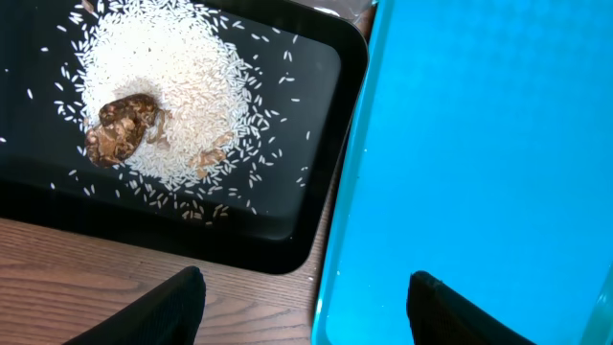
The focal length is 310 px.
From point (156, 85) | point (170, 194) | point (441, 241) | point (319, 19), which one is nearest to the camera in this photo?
point (319, 19)

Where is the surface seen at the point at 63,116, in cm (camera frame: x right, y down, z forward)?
(-18.3, -4.3, 23.1)

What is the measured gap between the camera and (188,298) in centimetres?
8.3

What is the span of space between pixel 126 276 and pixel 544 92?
39.1 cm

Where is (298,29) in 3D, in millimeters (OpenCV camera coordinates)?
(-7, -105, 226)

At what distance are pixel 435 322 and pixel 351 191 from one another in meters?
0.19

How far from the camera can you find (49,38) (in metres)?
0.22

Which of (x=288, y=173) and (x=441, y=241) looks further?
(x=441, y=241)

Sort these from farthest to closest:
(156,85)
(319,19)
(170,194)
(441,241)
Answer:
(441,241), (170,194), (156,85), (319,19)

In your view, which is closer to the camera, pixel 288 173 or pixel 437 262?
pixel 288 173

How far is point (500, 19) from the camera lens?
243 mm

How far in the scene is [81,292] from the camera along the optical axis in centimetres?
26.8

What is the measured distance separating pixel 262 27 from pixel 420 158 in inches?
6.47

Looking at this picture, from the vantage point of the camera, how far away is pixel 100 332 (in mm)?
57

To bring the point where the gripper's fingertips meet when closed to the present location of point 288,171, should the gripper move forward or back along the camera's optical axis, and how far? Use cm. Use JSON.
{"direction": "forward", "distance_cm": 16.1}

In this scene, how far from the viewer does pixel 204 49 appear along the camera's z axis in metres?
0.23

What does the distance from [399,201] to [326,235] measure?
0.07m

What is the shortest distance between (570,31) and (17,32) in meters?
0.42

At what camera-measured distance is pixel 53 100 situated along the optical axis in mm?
227

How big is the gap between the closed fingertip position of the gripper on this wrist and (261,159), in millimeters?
167

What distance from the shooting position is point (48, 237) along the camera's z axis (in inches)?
10.00

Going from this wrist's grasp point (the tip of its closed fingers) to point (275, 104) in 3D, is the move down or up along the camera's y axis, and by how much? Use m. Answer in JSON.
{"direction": "up", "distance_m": 0.087}

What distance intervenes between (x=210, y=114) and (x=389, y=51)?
0.480 feet

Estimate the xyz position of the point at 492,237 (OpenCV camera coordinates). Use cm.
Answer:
(17.3, 6.0, 28.9)

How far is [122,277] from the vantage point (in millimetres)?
268

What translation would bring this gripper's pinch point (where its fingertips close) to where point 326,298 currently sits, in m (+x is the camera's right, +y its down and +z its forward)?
(0.017, 0.079, 0.185)

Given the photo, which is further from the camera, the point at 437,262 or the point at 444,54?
the point at 437,262
